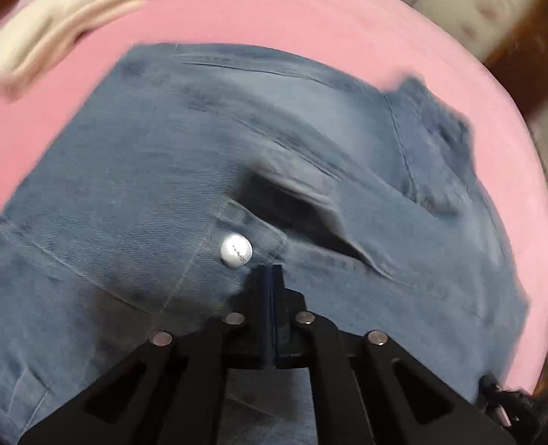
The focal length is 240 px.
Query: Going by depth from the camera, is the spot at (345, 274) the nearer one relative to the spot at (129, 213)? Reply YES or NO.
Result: NO
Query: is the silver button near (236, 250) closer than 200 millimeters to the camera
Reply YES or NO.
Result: YES
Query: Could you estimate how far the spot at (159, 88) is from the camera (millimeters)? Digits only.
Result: 139
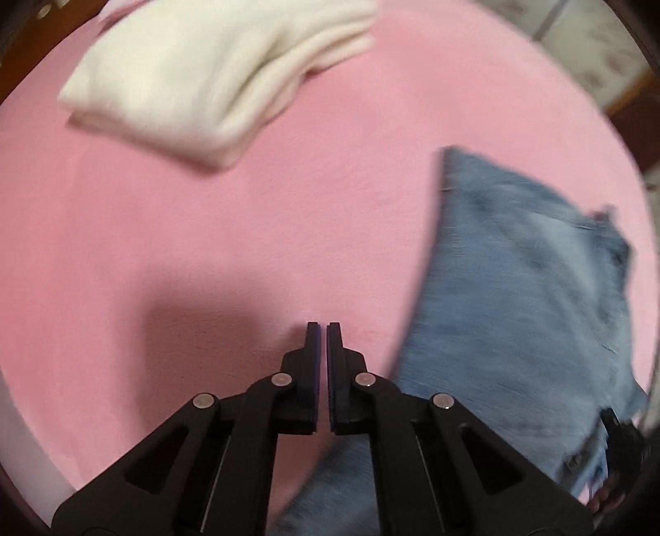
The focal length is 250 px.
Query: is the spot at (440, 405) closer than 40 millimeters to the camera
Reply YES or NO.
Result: NO
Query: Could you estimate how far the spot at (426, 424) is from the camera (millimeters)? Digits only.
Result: 58
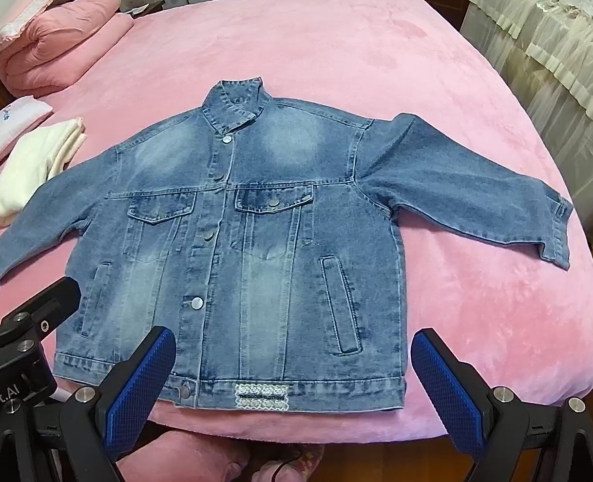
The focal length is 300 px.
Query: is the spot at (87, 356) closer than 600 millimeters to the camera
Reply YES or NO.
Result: YES
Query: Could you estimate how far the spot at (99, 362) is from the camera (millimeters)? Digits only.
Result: 399
